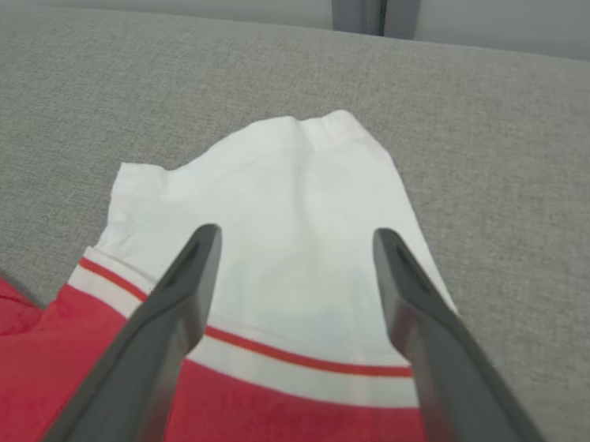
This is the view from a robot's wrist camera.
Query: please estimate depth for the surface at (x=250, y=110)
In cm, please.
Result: approximately 19.9 cm
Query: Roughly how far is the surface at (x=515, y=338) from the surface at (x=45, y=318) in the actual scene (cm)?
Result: approximately 17.8 cm
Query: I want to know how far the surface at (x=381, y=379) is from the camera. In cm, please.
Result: approximately 13.3 cm
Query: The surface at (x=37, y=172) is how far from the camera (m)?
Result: approximately 0.196 m
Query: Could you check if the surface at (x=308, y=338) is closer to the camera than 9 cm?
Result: nope
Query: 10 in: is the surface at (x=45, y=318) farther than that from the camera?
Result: nope
